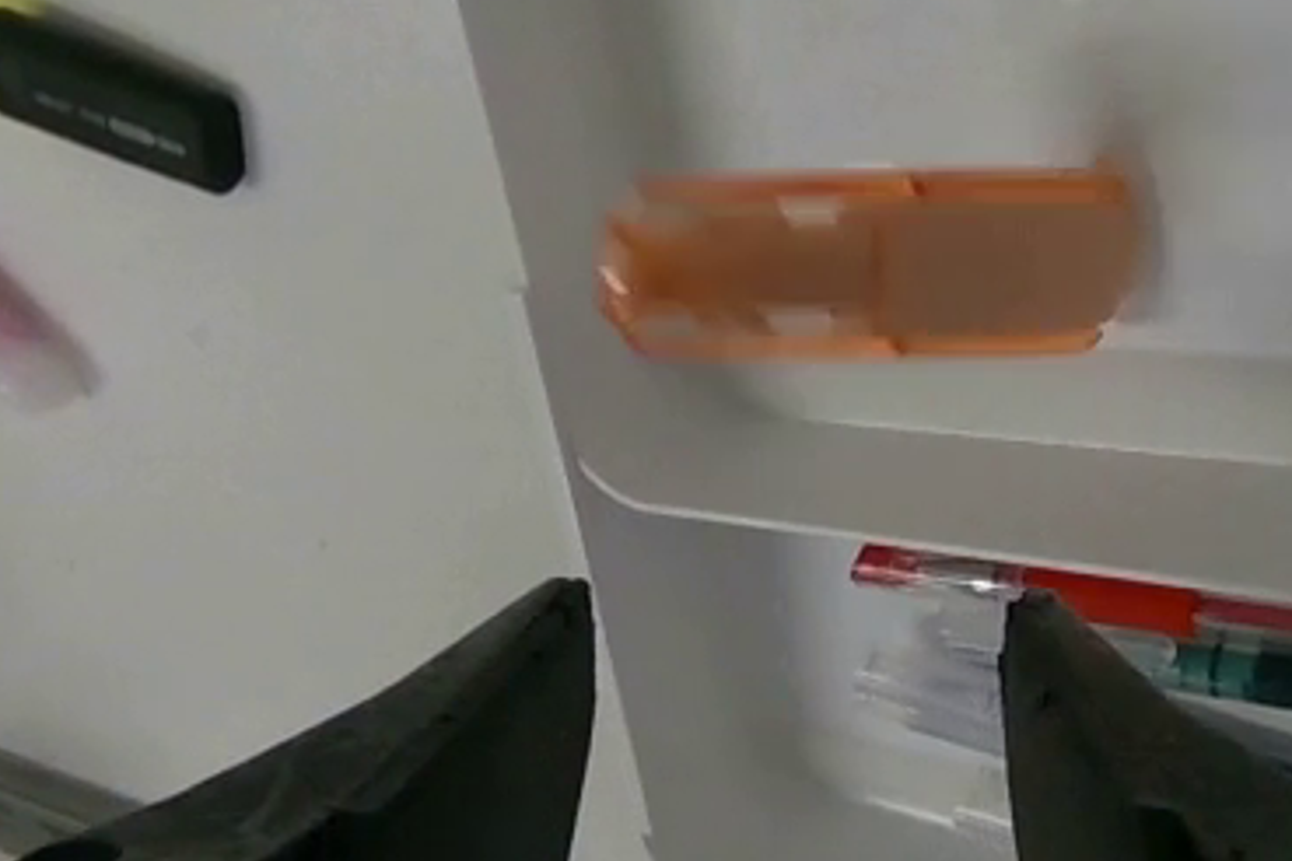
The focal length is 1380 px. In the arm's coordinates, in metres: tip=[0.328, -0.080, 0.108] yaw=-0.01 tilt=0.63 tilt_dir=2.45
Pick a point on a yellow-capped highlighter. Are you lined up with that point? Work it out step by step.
Yellow-capped highlighter: pixel (40, 71)
Spot straight below the gripper: (1063, 359)
Error right in the picture ≈ -0.256 m
Error up in the picture ≈ 0.013 m
Picture right, in the arm's axes = (cos(yaw), sin(yaw)) = (cos(-0.01), sin(-0.01)) = (1.000, -0.010)
Picture up, in the arm's axes = (-sin(yaw), cos(yaw)) = (0.010, 1.000)
Move = error right * picture right + error up * picture up = -0.256 * (1.000, -0.010) + 0.013 * (0.010, 1.000) = (-0.256, 0.016) m
Goal = tip + move = (0.328, -0.080) + (-0.256, 0.016) = (0.072, -0.064) m
Distance to move = sqrt((-0.256)^2 + 0.016^2) = 0.256 m
Lined up (within 0.02 m)? 0.256 >= 0.02, so no
